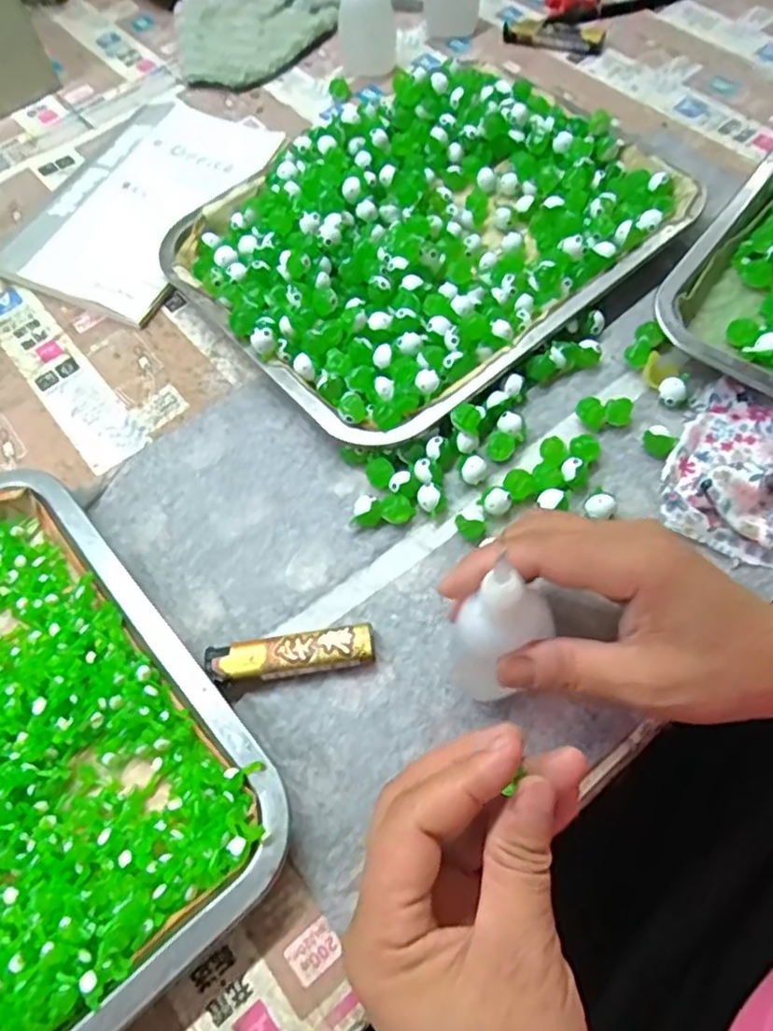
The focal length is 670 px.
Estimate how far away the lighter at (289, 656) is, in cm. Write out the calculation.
Endpoints: (206, 669), (374, 642)
Real size ≈ 8.2 cm
Size in the image = sqrt((374 - 206)^2 + (669 - 642)^2) = 170 px
Distance = focal length * real size / size in the image = 670 * 8.2 / 170 = 32.3 cm
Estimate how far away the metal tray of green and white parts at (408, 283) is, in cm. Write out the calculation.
Endpoints: (272, 381), (609, 117)
Real size ≈ 27.8 cm
Size in the image = sqrt((609 - 272)^2 + (381 - 117)^2) = 428 px
Distance = focal length * real size / size in the image = 670 * 27.8 / 428 = 43.5 cm
